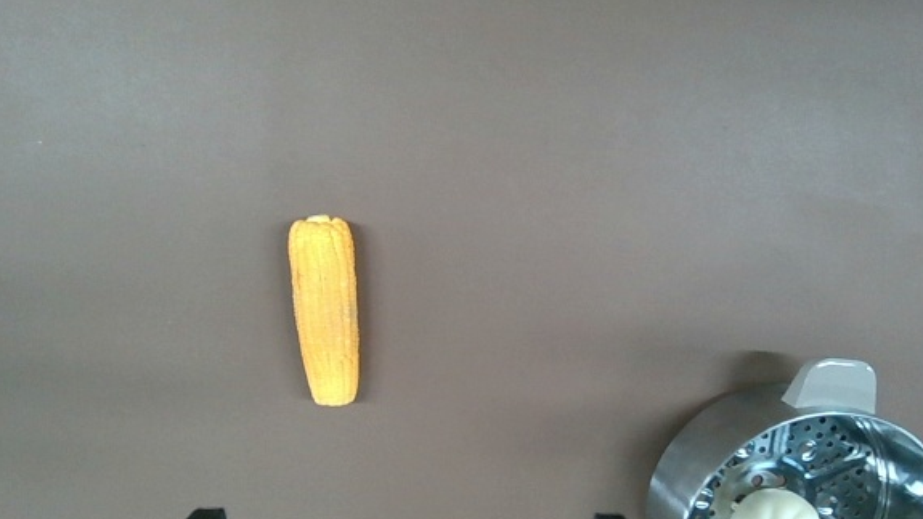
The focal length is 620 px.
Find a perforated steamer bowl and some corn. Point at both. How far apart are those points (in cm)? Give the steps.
Perforated steamer bowl: at (811, 439), depth ~ 56.9 cm
Corn: at (321, 262), depth ~ 48.0 cm
Difference across the image ~ 46.0 cm
Depth difference = 56.9 - 48.0 = 8.9 cm
Distance = sqrt(difference across the image**2 + depth difference**2) = sqrt(46.0**2 + 8.9**2) = 46.9 cm
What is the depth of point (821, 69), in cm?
51.3
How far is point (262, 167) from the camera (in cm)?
50.5
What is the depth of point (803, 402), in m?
0.50
